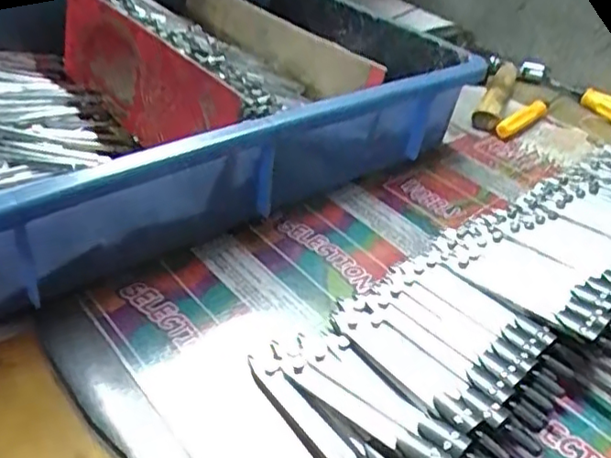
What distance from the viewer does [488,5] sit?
67.4 cm

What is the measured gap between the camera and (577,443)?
295mm

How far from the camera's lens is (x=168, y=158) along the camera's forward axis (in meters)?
0.318

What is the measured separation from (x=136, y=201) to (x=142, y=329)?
0.227 feet

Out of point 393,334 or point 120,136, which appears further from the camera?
point 120,136

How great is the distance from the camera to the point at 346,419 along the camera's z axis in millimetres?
284

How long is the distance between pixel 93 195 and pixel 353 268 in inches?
6.39

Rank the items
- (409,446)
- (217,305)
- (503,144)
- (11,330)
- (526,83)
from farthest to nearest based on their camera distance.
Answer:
(526,83) > (503,144) > (217,305) > (11,330) > (409,446)

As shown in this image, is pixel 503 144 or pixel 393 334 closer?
pixel 393 334

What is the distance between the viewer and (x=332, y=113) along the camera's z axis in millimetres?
384

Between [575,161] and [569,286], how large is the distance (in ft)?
0.652

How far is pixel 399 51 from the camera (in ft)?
1.682

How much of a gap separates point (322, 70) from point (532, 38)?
0.291 m

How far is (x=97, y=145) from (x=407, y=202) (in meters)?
0.230

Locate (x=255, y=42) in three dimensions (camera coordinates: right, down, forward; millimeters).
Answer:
(-39, -146, 477)

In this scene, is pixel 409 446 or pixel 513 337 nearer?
pixel 409 446

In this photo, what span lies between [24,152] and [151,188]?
0.150m

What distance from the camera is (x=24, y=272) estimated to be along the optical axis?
12.01 inches

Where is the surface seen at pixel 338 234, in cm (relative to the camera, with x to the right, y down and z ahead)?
(2.2, 0.3, 41.1)

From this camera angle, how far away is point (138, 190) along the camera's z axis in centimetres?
31.7

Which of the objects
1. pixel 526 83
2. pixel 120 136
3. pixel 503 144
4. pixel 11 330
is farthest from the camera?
pixel 526 83

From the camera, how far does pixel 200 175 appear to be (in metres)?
0.344

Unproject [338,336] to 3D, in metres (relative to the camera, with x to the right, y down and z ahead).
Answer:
(0.018, 0.057, 0.325)
